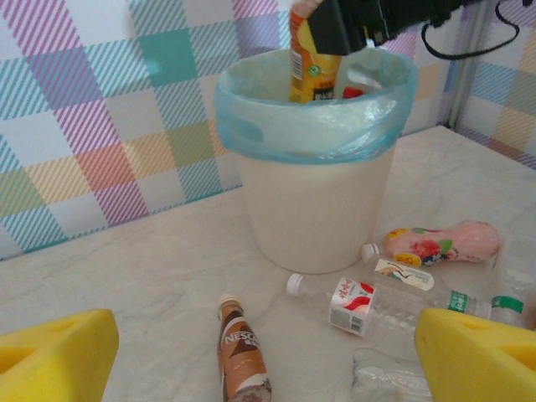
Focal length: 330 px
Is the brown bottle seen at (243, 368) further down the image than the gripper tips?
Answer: Yes.
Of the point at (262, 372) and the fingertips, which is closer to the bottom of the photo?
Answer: The point at (262, 372) is closer to the bottom edge than the fingertips.
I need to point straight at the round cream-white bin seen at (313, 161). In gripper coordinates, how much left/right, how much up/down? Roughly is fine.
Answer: Go 6cm right and 5cm down.
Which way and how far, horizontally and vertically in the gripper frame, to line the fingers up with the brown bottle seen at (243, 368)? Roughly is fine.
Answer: Move 2cm left and 26cm down.
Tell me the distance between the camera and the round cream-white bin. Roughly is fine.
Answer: 38cm, roughly.
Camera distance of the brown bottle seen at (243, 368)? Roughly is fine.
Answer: Roughly 37cm from the viewpoint.
